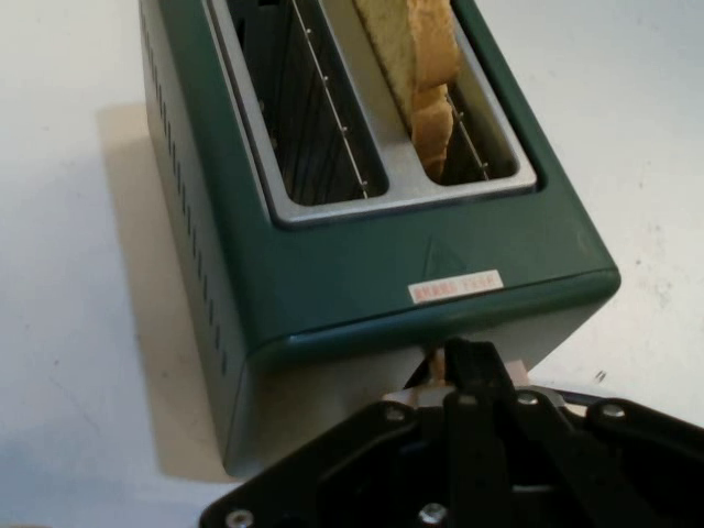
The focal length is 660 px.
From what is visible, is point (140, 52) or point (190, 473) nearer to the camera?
point (190, 473)

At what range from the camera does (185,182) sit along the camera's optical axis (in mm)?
255

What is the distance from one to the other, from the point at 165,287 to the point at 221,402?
0.366ft

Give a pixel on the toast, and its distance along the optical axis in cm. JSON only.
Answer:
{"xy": [424, 66], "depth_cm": 20.6}

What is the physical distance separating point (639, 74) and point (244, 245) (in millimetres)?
431

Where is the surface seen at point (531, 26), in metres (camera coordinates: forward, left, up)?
(0.521, -0.139, 0.184)

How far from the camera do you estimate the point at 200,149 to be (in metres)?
0.218

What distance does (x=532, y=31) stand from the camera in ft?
1.701

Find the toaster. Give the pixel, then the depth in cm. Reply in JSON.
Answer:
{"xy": [363, 276], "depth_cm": 19.6}

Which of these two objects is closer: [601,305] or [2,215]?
[601,305]

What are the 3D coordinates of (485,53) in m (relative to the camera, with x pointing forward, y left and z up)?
(0.253, -0.050, 0.079)

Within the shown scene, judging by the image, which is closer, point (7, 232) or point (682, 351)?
point (7, 232)

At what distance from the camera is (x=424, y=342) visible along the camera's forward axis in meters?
0.199

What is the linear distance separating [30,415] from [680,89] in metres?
0.495

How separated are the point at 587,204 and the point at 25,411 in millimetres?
349

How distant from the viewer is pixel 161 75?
0.271m

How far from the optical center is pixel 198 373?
0.333 metres

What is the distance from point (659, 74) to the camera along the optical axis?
0.521m

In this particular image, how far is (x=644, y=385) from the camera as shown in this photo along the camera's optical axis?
14.90 inches
